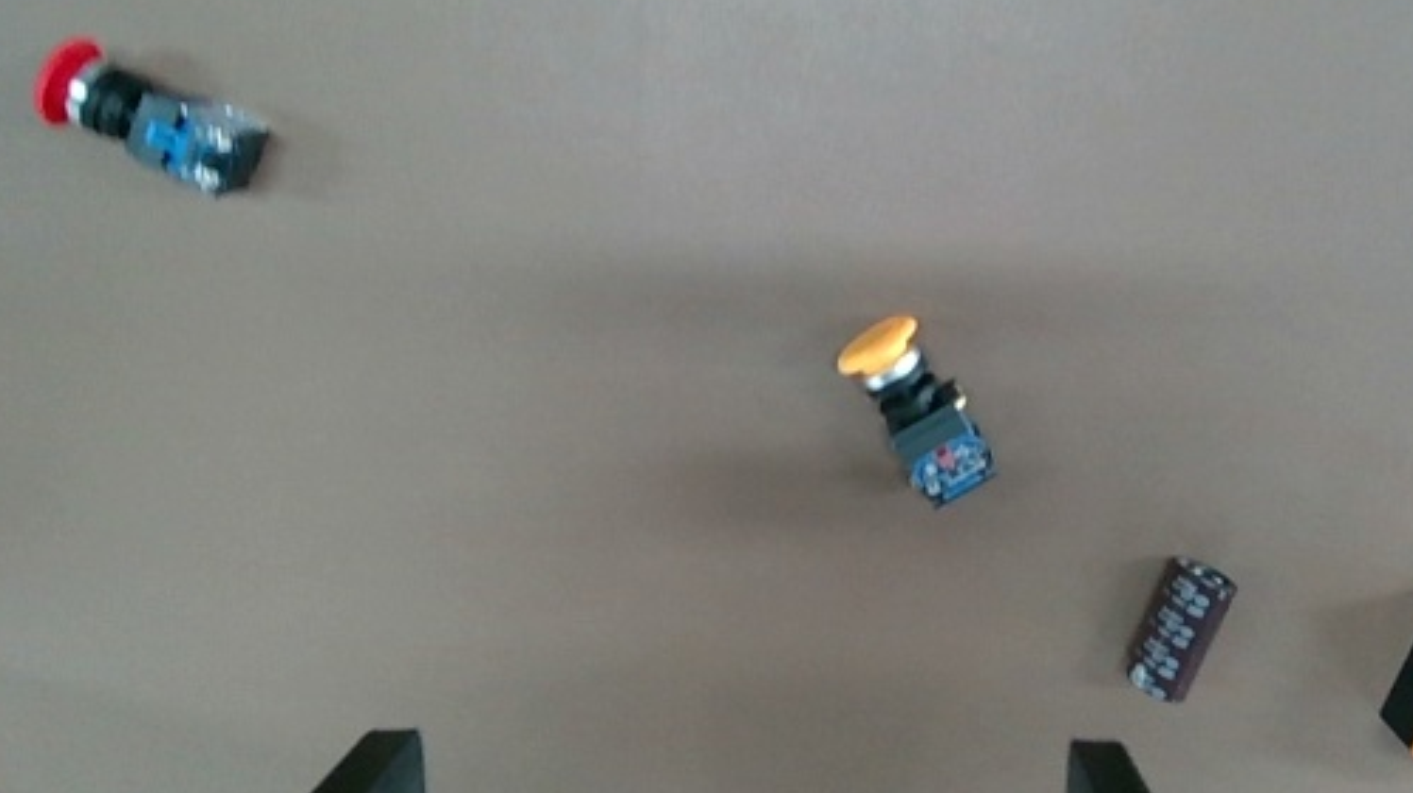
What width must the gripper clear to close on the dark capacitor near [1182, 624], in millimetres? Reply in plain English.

The real-world width of the dark capacitor near [1182, 624] is close to 31 mm.

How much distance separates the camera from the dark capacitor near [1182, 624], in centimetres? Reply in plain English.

The dark capacitor near [1182, 624] appears at a camera distance of 50.0 cm.

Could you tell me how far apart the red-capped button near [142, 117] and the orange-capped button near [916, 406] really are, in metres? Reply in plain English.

The red-capped button near [142, 117] and the orange-capped button near [916, 406] sit about 0.338 m from each other.

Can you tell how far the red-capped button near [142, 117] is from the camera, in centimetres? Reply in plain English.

The distance from the camera to the red-capped button near [142, 117] is 43.8 cm.

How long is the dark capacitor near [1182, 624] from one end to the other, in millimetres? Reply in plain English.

Measured end to end, the dark capacitor near [1182, 624] is approximately 64 mm.

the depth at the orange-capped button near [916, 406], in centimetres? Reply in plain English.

The range from the camera to the orange-capped button near [916, 406] is 47.6 cm.

